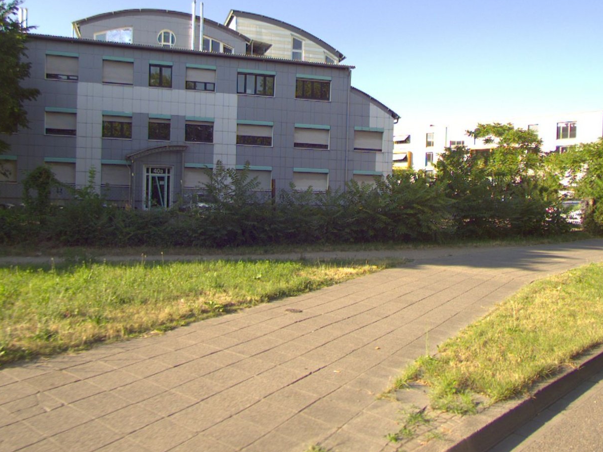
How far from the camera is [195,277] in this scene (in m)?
7.30

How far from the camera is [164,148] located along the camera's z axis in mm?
31654

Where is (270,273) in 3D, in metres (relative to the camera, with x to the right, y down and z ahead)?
(-0.50, 0.72, 7.82)

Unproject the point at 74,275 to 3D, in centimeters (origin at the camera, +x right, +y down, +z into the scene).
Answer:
(-334, 70, 706)

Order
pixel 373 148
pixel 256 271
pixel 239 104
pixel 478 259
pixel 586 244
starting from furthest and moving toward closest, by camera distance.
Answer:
pixel 373 148
pixel 239 104
pixel 586 244
pixel 478 259
pixel 256 271

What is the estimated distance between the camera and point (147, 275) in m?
7.22

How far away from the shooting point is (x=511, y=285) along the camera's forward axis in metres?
8.19

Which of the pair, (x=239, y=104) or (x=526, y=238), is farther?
(x=239, y=104)

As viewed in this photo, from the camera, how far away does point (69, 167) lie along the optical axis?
30.3 meters

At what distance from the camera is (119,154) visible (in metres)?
31.0

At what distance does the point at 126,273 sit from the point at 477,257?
768cm

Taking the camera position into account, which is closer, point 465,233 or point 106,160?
point 465,233

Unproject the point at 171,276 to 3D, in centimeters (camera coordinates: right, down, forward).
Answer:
(-193, 72, 722)

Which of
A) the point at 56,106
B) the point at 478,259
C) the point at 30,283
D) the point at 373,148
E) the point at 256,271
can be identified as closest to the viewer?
the point at 30,283

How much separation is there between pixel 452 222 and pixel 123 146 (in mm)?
22865

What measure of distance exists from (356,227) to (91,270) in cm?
835

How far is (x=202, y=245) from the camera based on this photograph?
1203 centimetres

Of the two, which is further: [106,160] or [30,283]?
[106,160]

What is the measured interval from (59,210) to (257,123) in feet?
78.2

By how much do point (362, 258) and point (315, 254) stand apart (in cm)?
139

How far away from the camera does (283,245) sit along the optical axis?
12368 mm

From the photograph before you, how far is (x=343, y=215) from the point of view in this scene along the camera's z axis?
533 inches

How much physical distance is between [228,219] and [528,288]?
6.98 m
